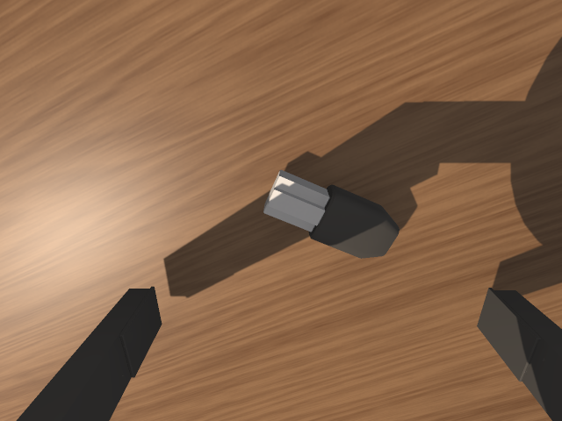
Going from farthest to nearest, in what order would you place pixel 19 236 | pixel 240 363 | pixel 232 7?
pixel 240 363
pixel 19 236
pixel 232 7

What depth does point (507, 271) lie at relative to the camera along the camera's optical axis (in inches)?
4.07

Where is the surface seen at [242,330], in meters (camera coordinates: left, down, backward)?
(0.014, 0.044, -0.115)

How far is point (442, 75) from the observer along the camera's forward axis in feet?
0.27

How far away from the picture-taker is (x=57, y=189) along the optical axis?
95 mm

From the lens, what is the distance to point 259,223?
98 millimetres

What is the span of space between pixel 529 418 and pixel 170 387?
0.493 feet

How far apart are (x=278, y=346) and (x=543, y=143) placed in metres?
0.11

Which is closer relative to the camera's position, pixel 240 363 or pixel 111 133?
pixel 111 133

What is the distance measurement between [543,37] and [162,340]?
149 millimetres

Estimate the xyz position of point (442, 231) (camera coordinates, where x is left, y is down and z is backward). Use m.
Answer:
(-0.051, 0.007, -0.098)

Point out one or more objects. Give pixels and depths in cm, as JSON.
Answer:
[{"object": "plug", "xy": [332, 216], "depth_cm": 8.4}]

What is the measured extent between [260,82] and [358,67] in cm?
2.6

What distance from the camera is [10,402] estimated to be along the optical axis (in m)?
0.13

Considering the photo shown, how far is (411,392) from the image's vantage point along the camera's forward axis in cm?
12.6

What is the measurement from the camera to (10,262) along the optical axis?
10.6 centimetres

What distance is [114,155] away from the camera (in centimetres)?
9.1

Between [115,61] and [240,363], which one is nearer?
[115,61]
